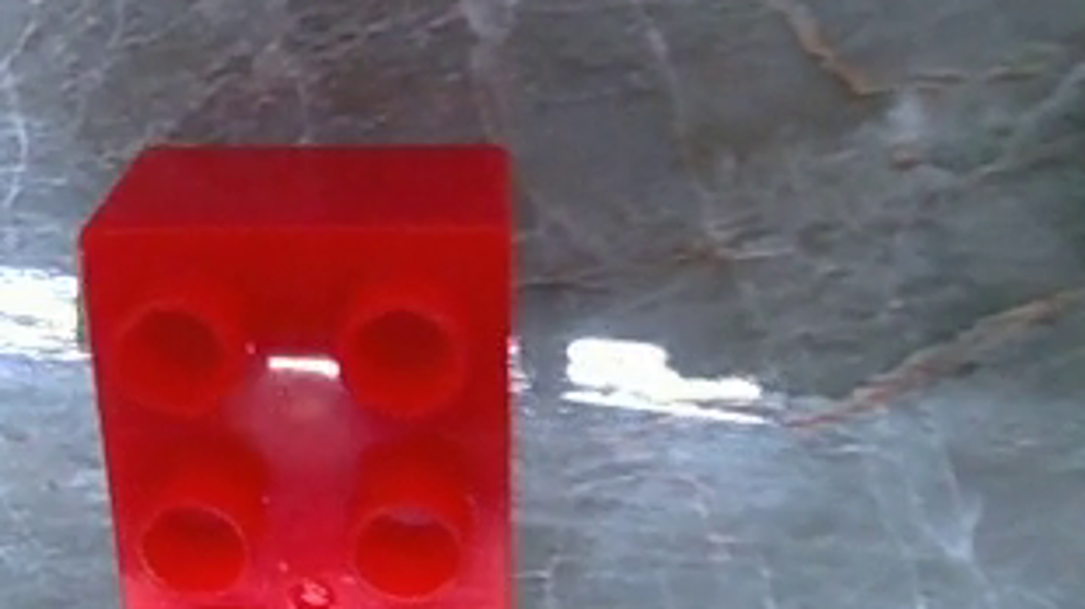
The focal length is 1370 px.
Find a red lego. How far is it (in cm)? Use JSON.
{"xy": [295, 306], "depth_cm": 10.0}
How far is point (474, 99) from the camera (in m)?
0.11
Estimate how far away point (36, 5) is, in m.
0.11
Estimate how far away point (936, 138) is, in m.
0.11
